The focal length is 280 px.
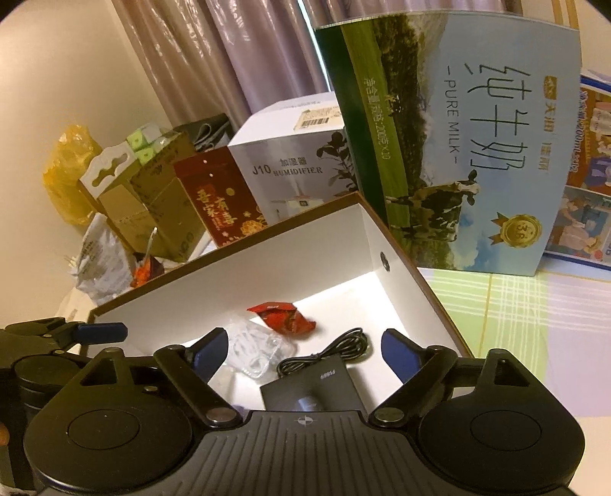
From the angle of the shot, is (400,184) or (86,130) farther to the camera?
(86,130)

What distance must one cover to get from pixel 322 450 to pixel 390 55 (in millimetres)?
219

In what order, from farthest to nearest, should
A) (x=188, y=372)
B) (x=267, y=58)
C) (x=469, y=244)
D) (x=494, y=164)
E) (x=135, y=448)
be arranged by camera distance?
(x=267, y=58), (x=469, y=244), (x=494, y=164), (x=188, y=372), (x=135, y=448)

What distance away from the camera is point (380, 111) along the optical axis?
19.5 centimetres

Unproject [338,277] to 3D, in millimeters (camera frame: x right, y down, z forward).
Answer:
(40, 15, 330)

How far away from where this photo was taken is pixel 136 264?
0.962 meters

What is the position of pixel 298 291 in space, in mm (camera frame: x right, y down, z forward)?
(-8, 31, 330)

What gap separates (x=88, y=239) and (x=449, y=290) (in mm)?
1053

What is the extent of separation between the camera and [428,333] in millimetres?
205

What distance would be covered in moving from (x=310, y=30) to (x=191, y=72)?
72.5 centimetres

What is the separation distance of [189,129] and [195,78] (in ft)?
1.121

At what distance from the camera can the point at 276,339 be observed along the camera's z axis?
0.950 ft

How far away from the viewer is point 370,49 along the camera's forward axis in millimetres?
155

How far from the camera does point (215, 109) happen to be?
134.7 cm

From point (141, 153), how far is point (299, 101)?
3.607ft

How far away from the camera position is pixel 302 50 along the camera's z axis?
919 millimetres

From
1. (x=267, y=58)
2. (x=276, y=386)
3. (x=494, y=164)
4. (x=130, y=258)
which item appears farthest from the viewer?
(x=267, y=58)

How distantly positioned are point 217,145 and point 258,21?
61.2 cm

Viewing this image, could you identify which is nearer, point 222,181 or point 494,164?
point 494,164

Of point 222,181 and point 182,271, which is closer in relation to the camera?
point 182,271

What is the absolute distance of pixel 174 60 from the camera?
1148 mm

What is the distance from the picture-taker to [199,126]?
1.161m

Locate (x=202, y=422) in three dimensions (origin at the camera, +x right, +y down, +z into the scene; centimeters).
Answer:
(-2.3, 3.6, 5.5)
